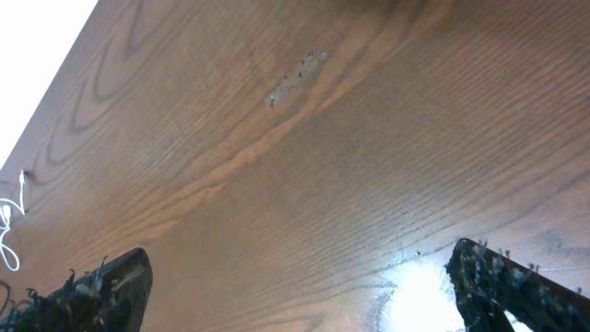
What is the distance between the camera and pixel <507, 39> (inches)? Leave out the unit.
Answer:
8.7
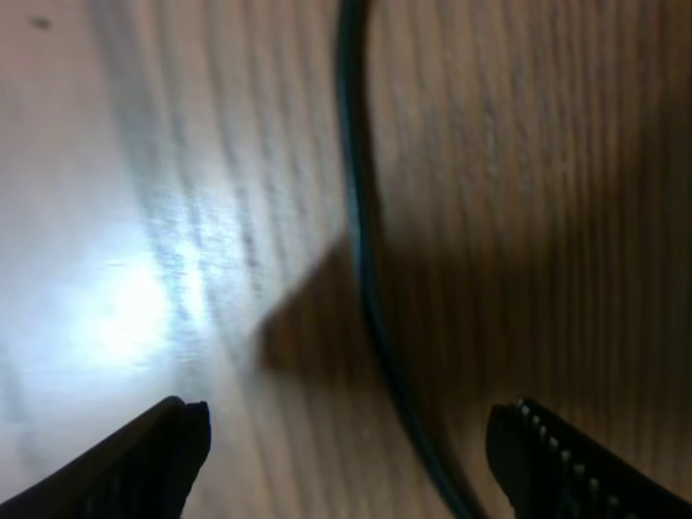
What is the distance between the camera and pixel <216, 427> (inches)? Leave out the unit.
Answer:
4.7
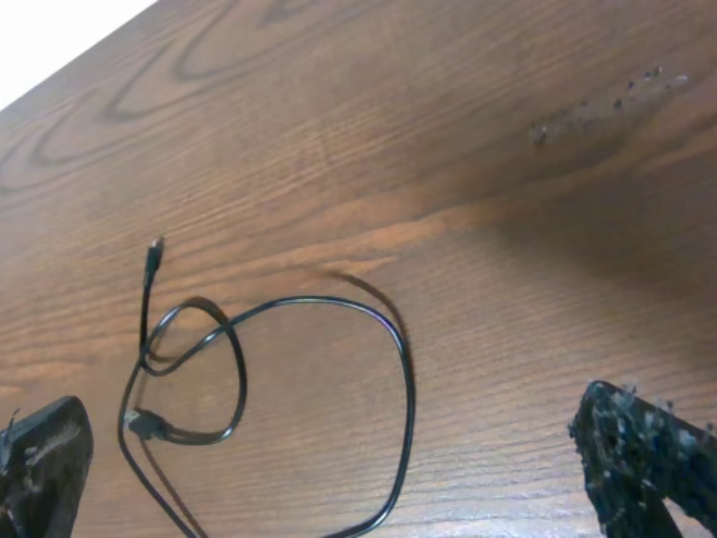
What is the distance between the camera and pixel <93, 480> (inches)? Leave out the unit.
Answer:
14.3
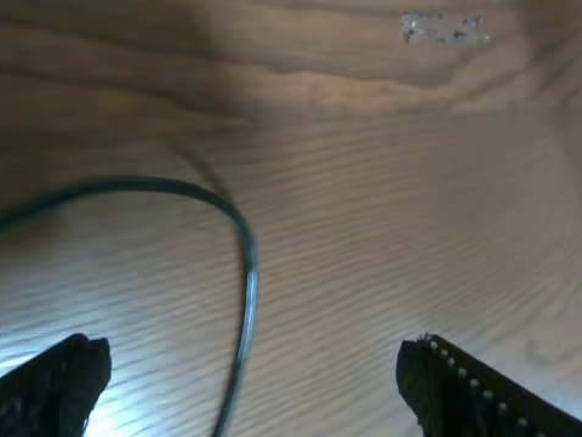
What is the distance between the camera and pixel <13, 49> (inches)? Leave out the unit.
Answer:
4.2
